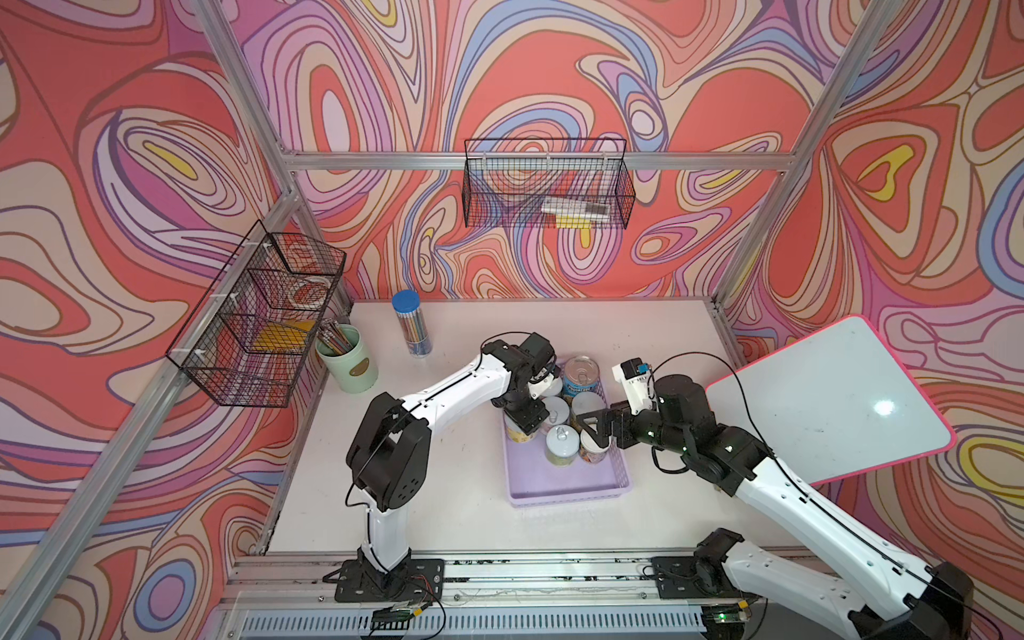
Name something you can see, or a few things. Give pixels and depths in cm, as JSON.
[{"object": "yellow item in left basket", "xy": [285, 335], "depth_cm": 72.3}, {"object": "clear tube blue lid", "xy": [406, 305], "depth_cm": 94.4}, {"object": "items in back basket", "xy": [570, 213], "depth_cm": 92.2}]
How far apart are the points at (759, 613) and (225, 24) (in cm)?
144.5
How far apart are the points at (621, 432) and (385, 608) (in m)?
0.544
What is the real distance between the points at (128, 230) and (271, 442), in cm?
52.2
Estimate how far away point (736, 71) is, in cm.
78.6
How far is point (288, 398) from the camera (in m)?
0.677
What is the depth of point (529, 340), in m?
0.729
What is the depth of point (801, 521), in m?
0.465
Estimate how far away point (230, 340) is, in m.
0.720
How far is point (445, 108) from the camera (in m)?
0.847
